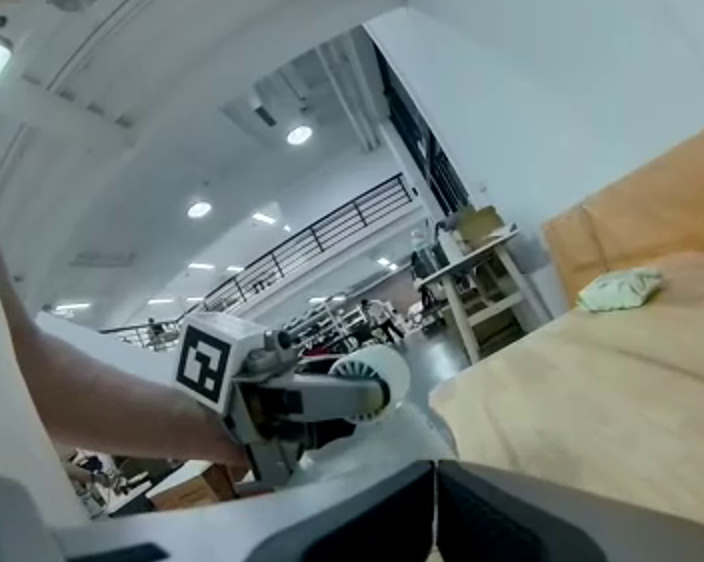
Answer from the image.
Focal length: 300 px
Of the fan at (387, 363) and pixel (431, 49), the camera is closer to the fan at (387, 363).
The range from the camera to pixel (499, 399) is 0.45 m.
Given pixel (319, 329) and pixel (453, 45), the farther one from the lens is pixel (319, 329).
Measured from the camera, pixel (619, 461) is 0.17 m away.
Going straight from the fan at (387, 363) to pixel (499, 399) covers 0.34 m.
Between pixel (547, 277) and pixel (245, 247), the one closer to the camera is pixel (547, 277).
Going straight from pixel (547, 277) to pixel (453, 45) covers 1.35 m.
